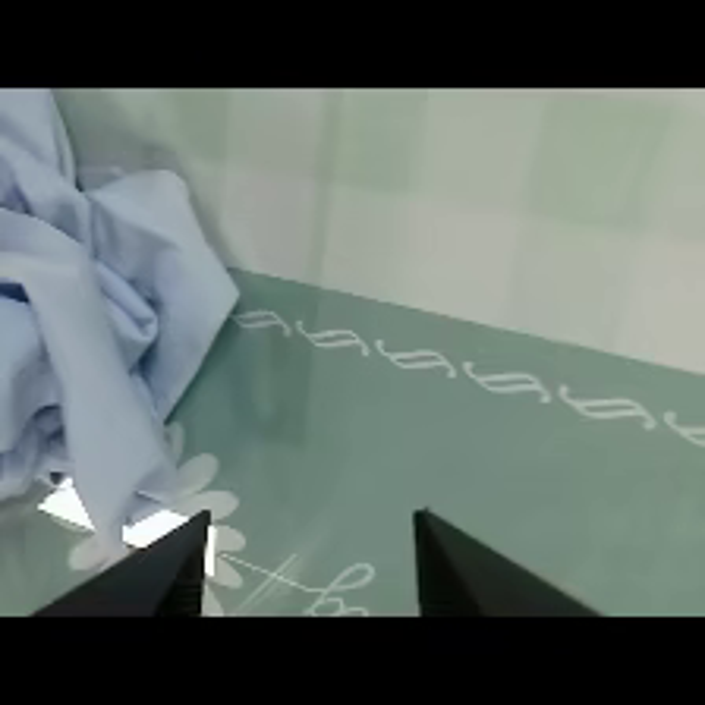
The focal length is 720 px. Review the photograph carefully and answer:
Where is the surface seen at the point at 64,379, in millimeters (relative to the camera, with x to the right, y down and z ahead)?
(-91, -5, 272)

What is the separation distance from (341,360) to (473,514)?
0.274ft

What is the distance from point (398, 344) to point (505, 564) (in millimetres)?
147

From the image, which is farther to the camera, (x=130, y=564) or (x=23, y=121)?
(x=23, y=121)

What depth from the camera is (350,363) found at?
30.3 centimetres

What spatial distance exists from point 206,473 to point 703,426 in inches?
8.38

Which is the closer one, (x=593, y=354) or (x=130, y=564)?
(x=130, y=564)

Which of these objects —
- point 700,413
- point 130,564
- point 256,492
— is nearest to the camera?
point 130,564

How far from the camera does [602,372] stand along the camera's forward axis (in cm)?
26.0

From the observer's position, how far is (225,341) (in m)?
0.33

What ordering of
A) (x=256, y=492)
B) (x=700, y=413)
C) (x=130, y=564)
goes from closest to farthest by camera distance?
(x=130, y=564) → (x=700, y=413) → (x=256, y=492)

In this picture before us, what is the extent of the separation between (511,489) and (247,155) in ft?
0.57

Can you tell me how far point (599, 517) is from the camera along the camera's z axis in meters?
0.27

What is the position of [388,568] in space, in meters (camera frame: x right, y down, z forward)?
(0.036, 0.077, 0.317)

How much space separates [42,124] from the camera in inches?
12.13

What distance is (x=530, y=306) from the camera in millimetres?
266

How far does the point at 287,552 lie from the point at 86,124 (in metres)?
0.22

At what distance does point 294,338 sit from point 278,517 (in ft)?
0.28

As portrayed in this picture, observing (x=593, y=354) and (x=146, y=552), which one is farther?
(x=593, y=354)

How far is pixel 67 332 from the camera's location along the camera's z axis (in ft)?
0.88

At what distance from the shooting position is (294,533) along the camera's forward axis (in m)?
0.34

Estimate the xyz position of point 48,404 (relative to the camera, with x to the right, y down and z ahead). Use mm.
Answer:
(-107, 5, 299)

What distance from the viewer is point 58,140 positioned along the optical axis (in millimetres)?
313
